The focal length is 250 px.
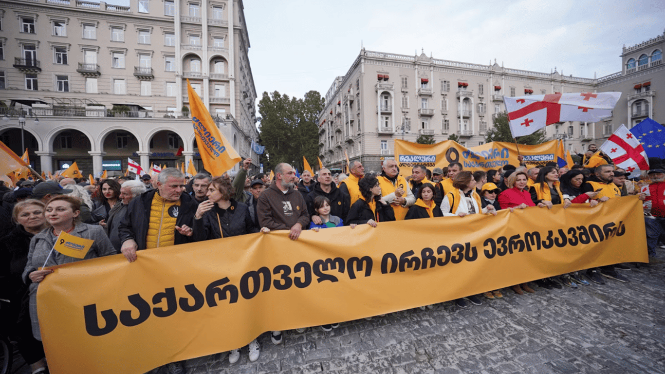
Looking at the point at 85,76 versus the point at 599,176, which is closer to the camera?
the point at 599,176

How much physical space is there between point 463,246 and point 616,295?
7.94ft

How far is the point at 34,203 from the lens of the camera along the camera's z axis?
252 centimetres

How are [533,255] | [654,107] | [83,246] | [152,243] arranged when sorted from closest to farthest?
[83,246] → [152,243] → [533,255] → [654,107]

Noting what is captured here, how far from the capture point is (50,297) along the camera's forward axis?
2082mm

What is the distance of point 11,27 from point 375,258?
42.3 m

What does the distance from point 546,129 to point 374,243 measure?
55.8m

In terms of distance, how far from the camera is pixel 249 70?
139ft

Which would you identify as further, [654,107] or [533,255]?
[654,107]

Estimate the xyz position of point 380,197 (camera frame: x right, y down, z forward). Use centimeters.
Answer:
(75, 16, 381)

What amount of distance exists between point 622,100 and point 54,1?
7844cm

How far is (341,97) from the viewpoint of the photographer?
45.0 meters

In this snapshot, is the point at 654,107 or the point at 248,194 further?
the point at 654,107

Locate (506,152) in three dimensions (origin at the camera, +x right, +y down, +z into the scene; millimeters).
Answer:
(5528, -1093, 7863)

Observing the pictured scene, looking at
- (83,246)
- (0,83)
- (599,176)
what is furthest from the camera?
(0,83)

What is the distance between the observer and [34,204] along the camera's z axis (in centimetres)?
251

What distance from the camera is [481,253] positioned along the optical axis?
11.1 feet

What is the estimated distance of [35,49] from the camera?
25.2 metres

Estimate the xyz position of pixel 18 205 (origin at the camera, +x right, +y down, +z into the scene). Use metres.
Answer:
(-3.13, 0.19, 2.46)

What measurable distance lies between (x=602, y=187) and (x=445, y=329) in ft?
13.4

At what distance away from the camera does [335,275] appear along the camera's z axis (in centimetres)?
288

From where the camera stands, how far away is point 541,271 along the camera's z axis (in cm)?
367

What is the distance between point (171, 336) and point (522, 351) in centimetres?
352
